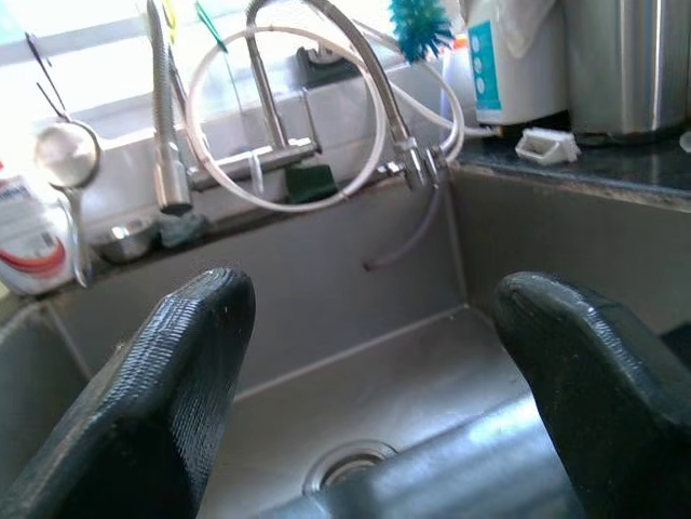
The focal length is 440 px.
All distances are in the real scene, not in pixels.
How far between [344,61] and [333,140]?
0.351 ft

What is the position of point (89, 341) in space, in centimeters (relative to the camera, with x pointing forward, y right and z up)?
(49.7, -30.1, -9.6)

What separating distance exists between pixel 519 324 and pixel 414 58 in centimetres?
40.4

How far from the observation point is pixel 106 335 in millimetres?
501

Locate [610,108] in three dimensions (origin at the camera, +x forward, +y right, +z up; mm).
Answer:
(414, 251, 143)

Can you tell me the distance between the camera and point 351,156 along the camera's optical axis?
0.581 m

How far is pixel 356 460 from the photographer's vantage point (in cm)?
44.7

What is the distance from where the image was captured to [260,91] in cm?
49.9

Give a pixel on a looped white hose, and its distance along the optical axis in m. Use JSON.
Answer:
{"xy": [292, 119], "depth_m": 0.527}

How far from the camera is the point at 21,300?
1.514 ft

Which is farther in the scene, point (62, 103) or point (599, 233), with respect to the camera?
point (62, 103)

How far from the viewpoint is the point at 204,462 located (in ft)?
0.234

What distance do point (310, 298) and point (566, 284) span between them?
0.489 m

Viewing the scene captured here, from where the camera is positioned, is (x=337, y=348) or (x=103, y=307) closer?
(x=103, y=307)

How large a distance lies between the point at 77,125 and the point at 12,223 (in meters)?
0.126

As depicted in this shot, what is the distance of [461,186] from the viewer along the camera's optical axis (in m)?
0.536

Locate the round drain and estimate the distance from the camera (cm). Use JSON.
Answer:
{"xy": [352, 466], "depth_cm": 44.1}

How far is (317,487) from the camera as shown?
42.6 centimetres

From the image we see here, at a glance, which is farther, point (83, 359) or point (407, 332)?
point (407, 332)
